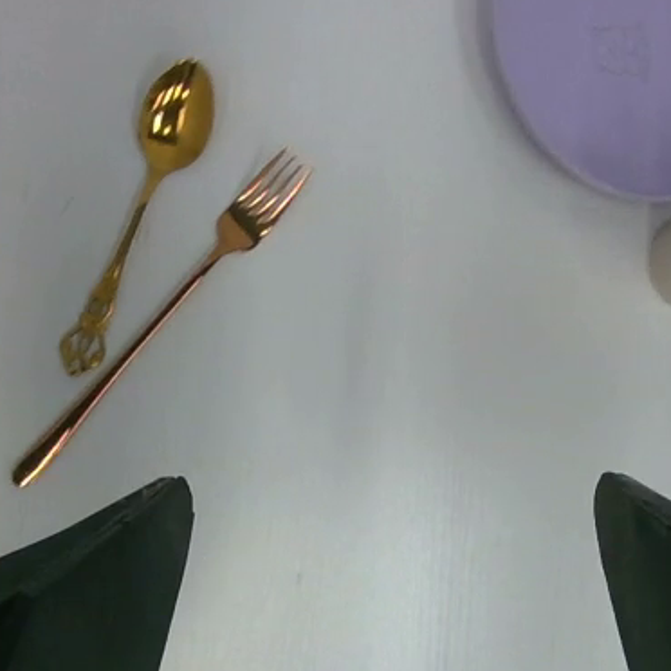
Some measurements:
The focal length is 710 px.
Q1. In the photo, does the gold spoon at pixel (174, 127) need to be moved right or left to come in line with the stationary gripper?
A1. Right.

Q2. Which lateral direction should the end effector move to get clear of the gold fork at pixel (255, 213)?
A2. Right.

